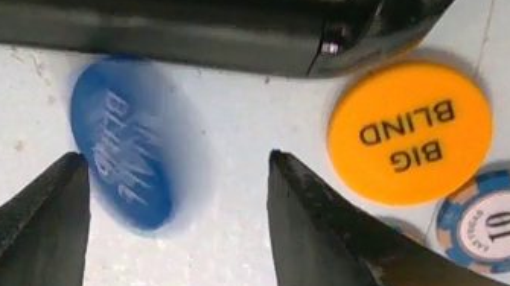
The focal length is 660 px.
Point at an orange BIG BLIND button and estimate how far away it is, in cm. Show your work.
Pixel: (410, 130)
Endpoints: (328, 133), (490, 133)
Apparent span = 490 - 328 = 162 px
Actual span ≈ 4.9 cm
Distance = focal length * actual span / apparent span = 660 * 4.9 / 162 = 20.0 cm
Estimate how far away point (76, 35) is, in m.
0.169
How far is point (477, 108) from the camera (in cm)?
19.2
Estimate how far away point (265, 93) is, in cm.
19.7
